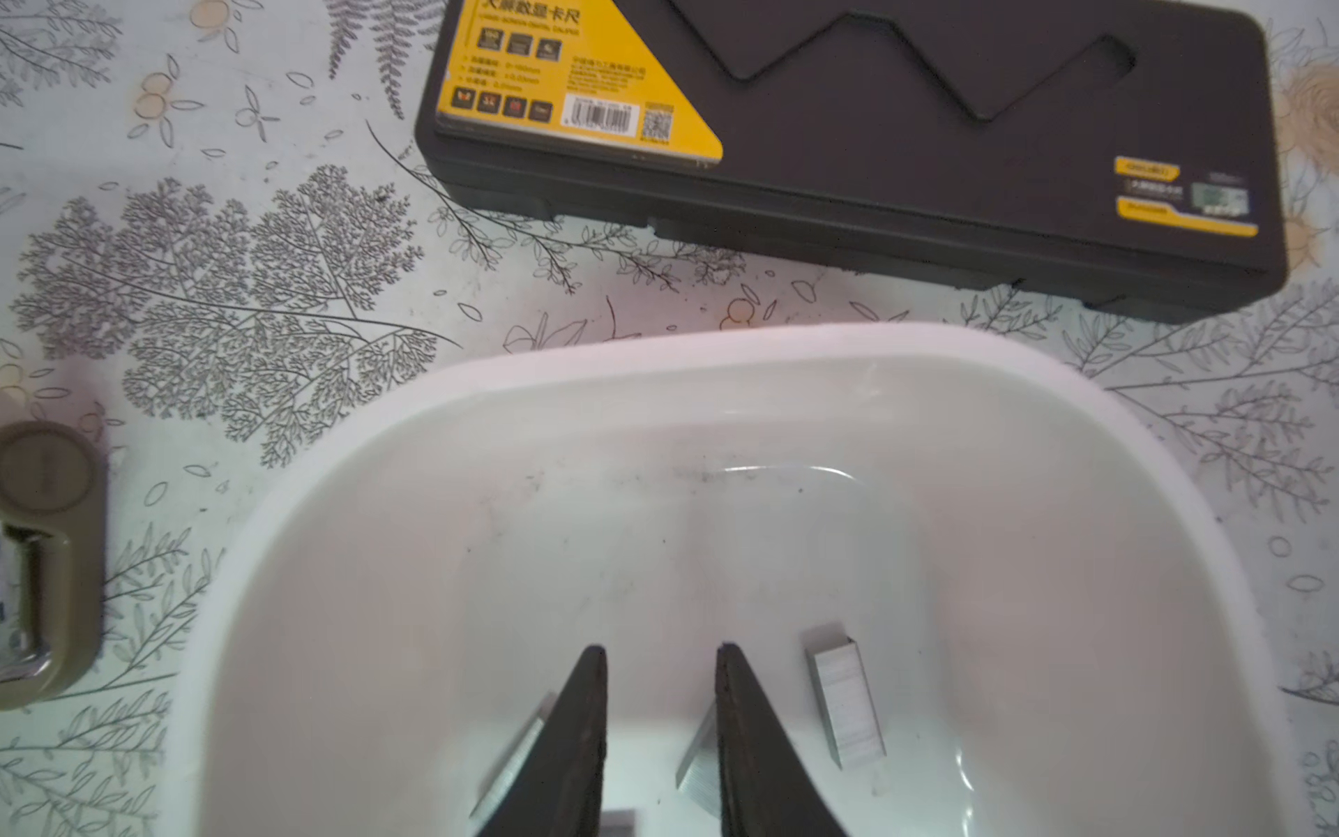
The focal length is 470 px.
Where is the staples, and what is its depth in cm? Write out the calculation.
Location: (845, 695)
Opposite edges: (819, 709), (870, 695)
Span in pixels = sqrt((870 - 819)^2 + (709 - 695)^2) = 53 px
Actual span: about 1.4 cm
Distance = focal length * actual span / span in pixels = 470 * 1.4 / 53 = 12.4 cm
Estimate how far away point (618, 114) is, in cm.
13.1
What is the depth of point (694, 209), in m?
0.133
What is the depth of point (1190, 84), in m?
0.138
